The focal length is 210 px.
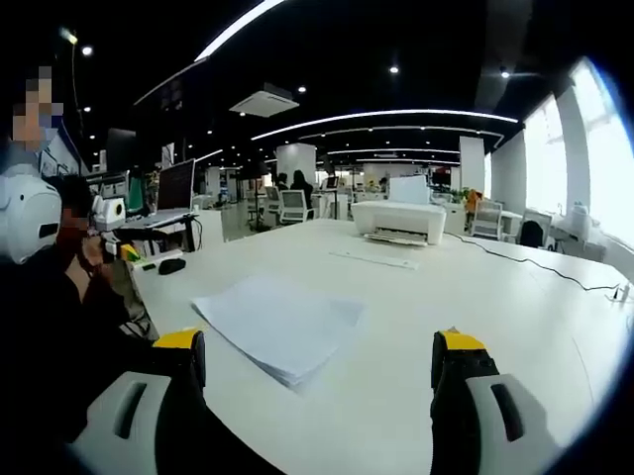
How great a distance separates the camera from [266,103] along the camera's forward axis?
2877 mm

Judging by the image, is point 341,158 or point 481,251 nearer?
point 481,251

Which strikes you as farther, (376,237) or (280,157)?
(280,157)

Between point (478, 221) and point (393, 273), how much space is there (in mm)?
2800

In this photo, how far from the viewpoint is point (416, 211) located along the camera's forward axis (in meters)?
0.763

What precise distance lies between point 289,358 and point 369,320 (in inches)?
6.22

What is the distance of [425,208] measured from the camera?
807 millimetres

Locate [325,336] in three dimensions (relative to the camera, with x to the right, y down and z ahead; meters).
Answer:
(0.012, 0.152, 0.303)

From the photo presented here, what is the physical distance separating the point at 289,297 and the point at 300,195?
113.75 inches

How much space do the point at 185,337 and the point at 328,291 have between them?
39.1 centimetres

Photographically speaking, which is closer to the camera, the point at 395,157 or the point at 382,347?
the point at 382,347

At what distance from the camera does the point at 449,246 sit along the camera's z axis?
740 mm

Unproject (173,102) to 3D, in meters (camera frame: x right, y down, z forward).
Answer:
(-0.661, -0.634, 0.622)

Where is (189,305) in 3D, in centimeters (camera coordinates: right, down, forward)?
(-27.6, 14.0, 37.2)

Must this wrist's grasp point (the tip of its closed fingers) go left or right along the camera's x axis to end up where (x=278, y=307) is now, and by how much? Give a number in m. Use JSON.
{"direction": "left", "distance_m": 0.088}

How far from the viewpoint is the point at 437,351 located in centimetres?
8.4

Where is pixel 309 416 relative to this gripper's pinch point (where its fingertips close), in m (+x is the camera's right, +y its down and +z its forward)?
(-0.020, 0.136, 0.038)

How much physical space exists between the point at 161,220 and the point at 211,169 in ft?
16.500

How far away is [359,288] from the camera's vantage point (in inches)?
18.13

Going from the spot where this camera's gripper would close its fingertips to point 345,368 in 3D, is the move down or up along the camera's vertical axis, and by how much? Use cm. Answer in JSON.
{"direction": "down", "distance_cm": 11.6}

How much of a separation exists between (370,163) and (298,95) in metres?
2.989

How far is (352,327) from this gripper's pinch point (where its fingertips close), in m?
0.224

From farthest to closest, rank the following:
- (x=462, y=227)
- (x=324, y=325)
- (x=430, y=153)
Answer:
(x=430, y=153)
(x=462, y=227)
(x=324, y=325)

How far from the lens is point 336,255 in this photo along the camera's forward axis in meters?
0.684

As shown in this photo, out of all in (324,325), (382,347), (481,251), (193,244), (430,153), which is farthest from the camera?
(430,153)

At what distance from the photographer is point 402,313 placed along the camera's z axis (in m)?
0.355

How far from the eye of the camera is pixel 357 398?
0.188 meters
